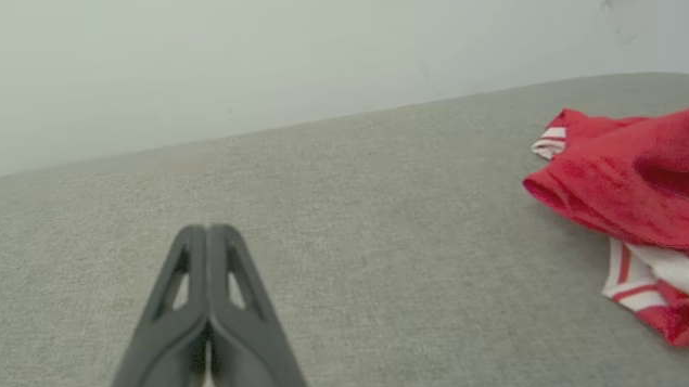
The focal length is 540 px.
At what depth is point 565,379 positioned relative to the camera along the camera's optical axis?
0.776 feet

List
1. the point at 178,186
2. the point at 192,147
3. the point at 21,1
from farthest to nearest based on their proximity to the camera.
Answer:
the point at 21,1 > the point at 192,147 > the point at 178,186

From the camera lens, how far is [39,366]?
0.792 feet

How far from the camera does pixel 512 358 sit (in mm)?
245

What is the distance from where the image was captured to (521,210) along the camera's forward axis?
334mm

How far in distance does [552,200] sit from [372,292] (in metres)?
0.108

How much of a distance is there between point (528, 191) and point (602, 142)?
64mm

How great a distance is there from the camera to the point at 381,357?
0.803ft

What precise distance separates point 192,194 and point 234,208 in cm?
4.5

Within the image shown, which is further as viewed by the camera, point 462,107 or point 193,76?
point 193,76

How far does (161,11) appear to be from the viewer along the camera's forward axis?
23.20 inches

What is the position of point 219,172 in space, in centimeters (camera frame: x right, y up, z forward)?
(-9.8, 1.7, 41.0)

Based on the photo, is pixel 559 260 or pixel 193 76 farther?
pixel 193 76

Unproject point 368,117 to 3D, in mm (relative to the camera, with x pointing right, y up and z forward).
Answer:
(18, 68, 491)

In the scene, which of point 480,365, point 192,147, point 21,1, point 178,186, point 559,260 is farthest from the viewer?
point 21,1

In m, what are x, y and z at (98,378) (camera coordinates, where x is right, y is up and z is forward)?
(-0.117, -0.091, 0.234)

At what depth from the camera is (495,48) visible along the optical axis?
0.664 metres

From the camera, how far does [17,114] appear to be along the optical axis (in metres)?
0.620

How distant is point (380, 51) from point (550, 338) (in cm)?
45.9

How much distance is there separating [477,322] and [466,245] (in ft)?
0.182

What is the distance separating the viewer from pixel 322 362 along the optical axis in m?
0.242

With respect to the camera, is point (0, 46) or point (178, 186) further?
point (0, 46)

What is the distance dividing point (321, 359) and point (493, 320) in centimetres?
8.0
